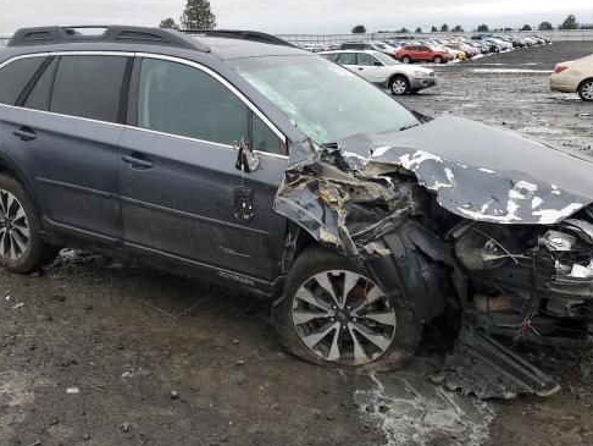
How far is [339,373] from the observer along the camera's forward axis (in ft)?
12.3

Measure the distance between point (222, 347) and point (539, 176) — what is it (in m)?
2.11

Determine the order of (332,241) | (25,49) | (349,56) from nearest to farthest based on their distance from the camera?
(332,241) → (25,49) → (349,56)

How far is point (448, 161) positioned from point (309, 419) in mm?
1561

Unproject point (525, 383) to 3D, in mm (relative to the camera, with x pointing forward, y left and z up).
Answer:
(3448, -1192, -834)

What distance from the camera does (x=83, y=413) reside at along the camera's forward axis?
3351 millimetres

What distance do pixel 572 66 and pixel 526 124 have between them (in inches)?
255

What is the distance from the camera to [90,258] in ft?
18.6

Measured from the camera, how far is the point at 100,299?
4.77 m

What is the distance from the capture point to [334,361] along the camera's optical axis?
3.78 m

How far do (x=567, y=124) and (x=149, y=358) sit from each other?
44.1ft

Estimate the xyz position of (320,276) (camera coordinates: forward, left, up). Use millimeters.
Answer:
(3651, -132, -300)

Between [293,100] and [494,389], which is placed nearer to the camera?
[494,389]

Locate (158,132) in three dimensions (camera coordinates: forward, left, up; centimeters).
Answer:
(414, 89, 58)

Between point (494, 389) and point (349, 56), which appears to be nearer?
point (494, 389)

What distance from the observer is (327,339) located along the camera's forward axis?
3791mm

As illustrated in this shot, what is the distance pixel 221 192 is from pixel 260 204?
0.27 meters

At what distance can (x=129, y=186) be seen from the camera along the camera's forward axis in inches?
165

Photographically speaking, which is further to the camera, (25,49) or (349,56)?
(349,56)

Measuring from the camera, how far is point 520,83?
26.8m

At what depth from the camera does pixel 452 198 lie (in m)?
3.38

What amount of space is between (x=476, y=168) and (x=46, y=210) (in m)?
3.05

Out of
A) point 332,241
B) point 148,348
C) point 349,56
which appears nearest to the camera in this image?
point 332,241
